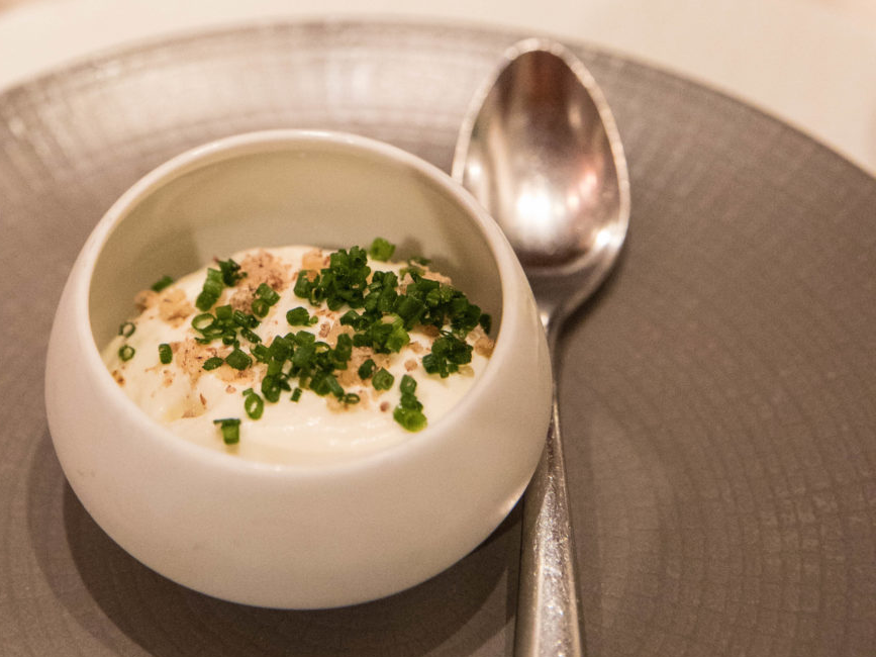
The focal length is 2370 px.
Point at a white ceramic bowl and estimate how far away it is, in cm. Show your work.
Pixel: (295, 502)
Edges: (168, 164), (414, 582)
Size in pixels = sqrt((414 - 168)^2 + (582 - 164)^2) = 485 px
Real size: about 7.8 cm
Depth = focal length * real size / size in pixels = 2370 * 7.8 / 485 = 38.1 cm
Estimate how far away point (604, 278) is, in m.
0.434
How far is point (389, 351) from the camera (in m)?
0.411
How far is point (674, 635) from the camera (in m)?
0.379
